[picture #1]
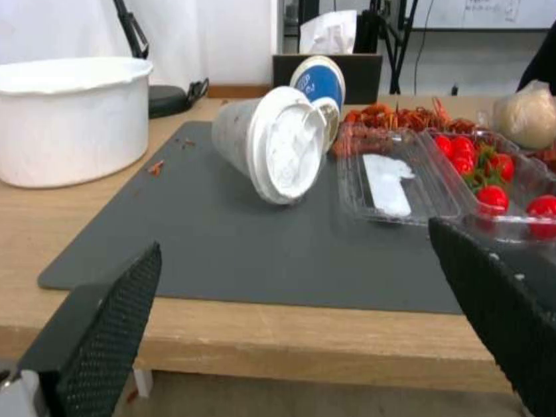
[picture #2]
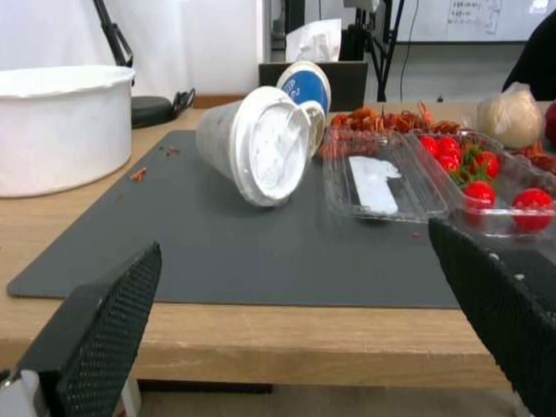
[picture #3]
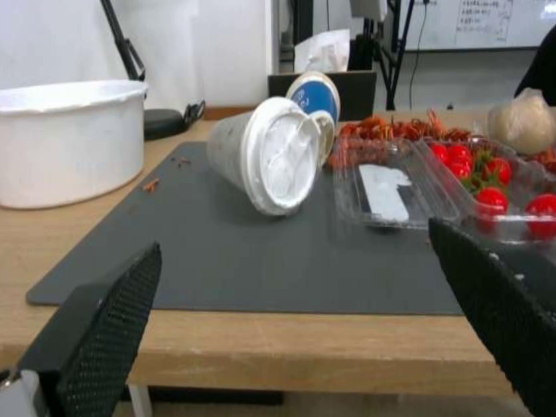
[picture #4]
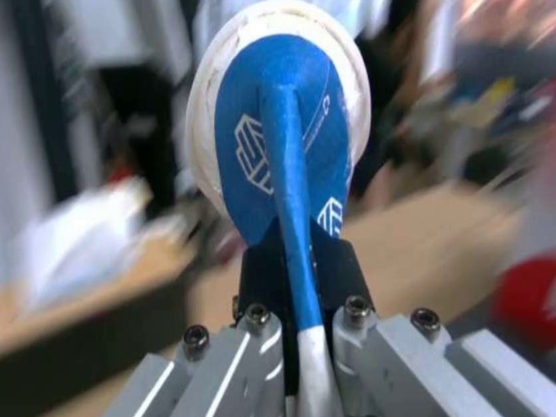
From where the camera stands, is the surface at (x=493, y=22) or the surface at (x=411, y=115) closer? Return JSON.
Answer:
{"answer": "surface at (x=493, y=22)"}
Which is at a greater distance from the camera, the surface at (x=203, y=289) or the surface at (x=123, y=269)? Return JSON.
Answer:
{"answer": "surface at (x=203, y=289)"}
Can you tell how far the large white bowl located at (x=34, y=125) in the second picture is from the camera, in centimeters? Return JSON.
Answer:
{"answer_cm": 33.1}
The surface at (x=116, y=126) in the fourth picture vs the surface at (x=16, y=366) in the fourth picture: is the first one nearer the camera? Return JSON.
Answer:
{"answer": false}
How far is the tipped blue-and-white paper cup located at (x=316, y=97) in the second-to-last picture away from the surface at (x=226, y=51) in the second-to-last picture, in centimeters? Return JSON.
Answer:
{"answer_cm": 34.1}
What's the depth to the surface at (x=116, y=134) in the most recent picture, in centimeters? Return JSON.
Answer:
{"answer_cm": 217.8}
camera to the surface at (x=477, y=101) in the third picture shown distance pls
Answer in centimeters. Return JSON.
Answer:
{"answer_cm": 275.9}
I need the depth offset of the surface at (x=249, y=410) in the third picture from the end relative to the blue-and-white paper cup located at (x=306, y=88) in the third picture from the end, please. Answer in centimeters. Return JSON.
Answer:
{"answer_cm": 57.9}
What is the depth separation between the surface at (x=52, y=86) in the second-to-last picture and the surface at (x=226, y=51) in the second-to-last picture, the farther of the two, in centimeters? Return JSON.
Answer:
{"answer_cm": 23.8}
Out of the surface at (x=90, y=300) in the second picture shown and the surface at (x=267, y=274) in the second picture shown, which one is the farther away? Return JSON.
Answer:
{"answer": "surface at (x=267, y=274) in the second picture shown"}
